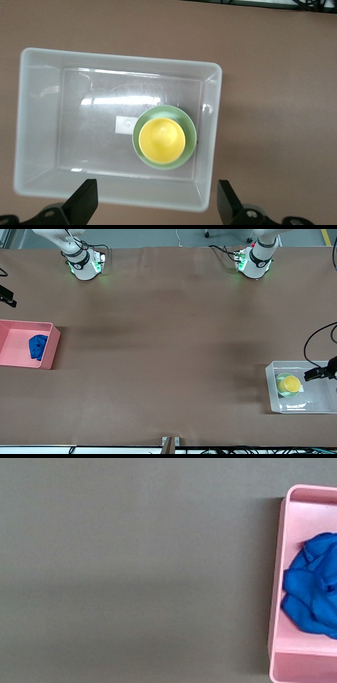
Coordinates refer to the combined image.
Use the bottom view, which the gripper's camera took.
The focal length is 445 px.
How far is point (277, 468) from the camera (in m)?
0.604
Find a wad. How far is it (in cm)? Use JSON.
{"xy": [334, 587], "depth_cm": 60.6}
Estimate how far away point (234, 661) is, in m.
0.650
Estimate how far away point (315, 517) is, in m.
0.613
